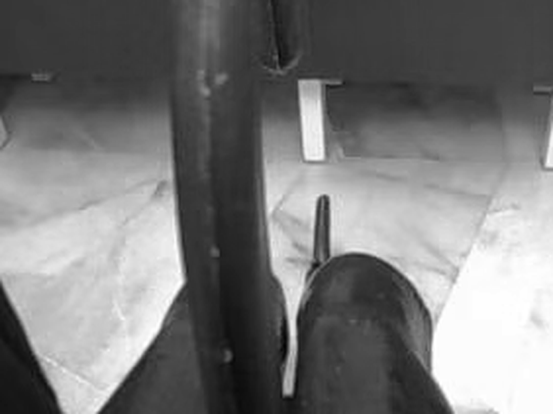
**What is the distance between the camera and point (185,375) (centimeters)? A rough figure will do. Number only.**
7

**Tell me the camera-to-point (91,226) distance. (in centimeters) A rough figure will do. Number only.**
129

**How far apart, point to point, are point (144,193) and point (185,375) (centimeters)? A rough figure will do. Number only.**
129

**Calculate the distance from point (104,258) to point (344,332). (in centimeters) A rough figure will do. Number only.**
118

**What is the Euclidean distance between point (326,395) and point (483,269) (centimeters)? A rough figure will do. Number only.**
110

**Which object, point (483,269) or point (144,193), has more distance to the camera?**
point (144,193)

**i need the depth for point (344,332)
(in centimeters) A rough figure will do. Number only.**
8

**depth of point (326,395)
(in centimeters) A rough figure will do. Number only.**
7

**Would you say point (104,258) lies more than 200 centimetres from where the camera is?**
no

